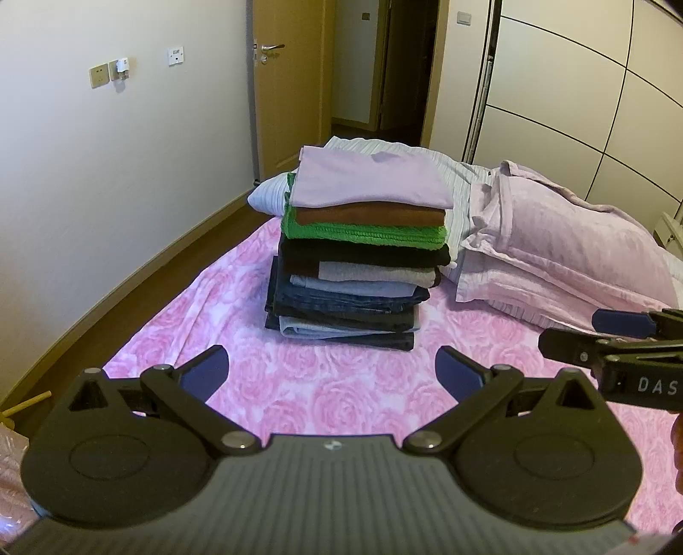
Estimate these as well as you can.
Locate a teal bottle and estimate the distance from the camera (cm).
I'd need a view that shows the teal bottle, and this one doesn't.

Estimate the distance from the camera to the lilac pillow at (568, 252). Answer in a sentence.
The range from the camera to the lilac pillow at (568, 252) is 57.1cm.

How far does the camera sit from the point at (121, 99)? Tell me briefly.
The scene depth at the point at (121, 99) is 86.5cm.

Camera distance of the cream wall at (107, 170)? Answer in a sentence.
The distance from the camera to the cream wall at (107, 170) is 95.9cm.

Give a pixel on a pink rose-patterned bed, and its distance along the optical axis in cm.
(333, 393), 56.7cm

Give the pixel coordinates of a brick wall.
I'd need a view that shows the brick wall, and this one doesn't.

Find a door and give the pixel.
(290, 85)

